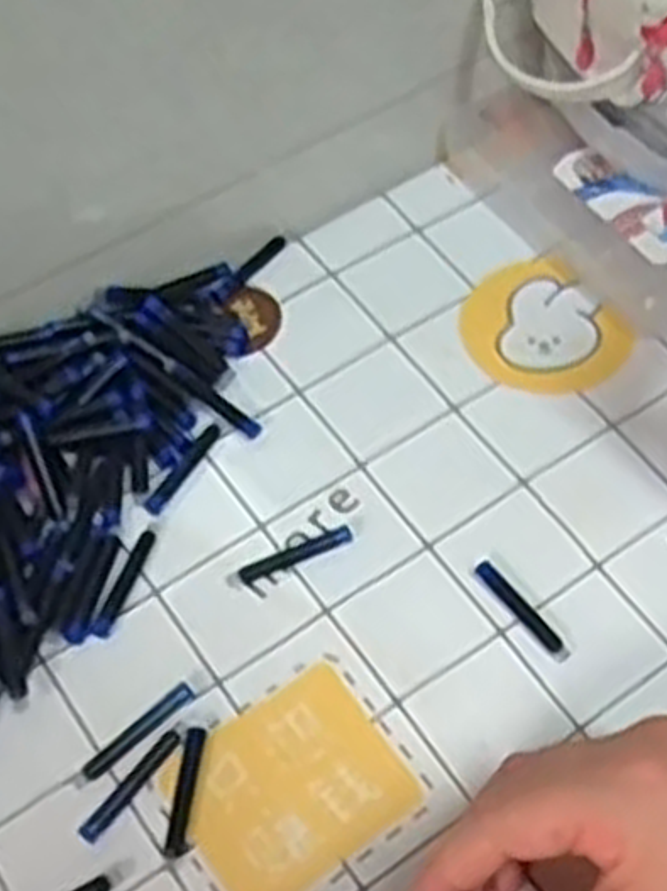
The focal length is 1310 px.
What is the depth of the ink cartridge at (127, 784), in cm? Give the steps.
Endpoints: (179, 731), (83, 840)
Physical size ≈ 5.2 cm
Size in pixels = √((179 - 83)² + (840 - 731)²) = 145 px
Distance = focal length × physical size / size in pixels = 1310 × 5.2 / 145 = 47.0 cm
